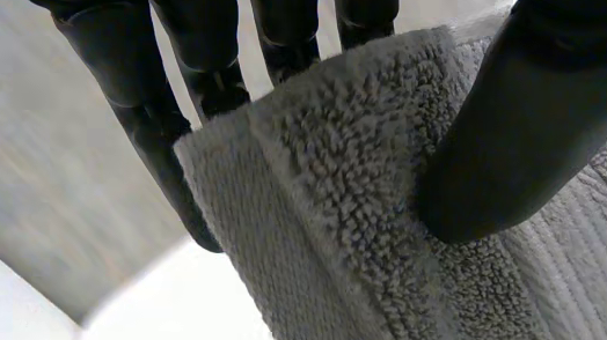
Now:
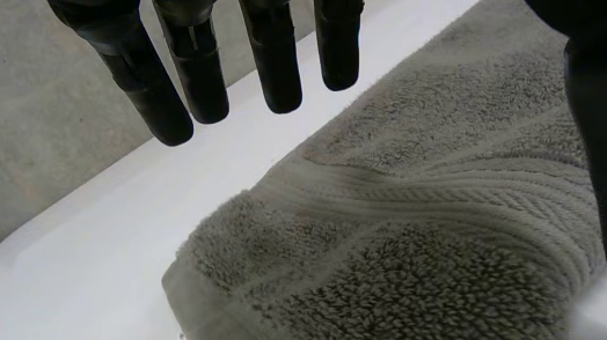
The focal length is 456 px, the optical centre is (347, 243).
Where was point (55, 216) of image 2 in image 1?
[139, 291]
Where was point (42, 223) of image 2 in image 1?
[127, 298]
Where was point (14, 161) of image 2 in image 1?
[102, 241]
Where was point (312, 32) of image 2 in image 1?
hidden
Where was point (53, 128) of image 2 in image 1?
[135, 210]
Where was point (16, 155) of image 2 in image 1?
[104, 236]
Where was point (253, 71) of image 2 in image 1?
hidden
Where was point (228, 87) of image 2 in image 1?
hidden
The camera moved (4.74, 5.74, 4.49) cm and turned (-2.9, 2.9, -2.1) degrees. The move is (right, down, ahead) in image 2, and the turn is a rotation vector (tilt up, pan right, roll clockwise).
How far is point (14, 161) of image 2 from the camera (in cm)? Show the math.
Match in image 1: (102, 241)
Lens distortion: small
Without the rotation = (102, 241) rotated by (2.9, -2.9, 2.1) degrees = (72, 208)
Parallax in x = 72 − 14 = 58 px
Pixels from centre = 72 − 347 = -275 px
Depth = (focal length × move right − pixels from centre × move ahead) / parallax = (456 × 4.74 − (-275) × 4.49) / 58 = (2161.44 − (-1234.75)) / 58 = 3396.19 / 58 = 58.6 cm
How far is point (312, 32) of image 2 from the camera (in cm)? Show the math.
Match in image 1: hidden, so can't triangulate
Depth ≈ 68.1 cm
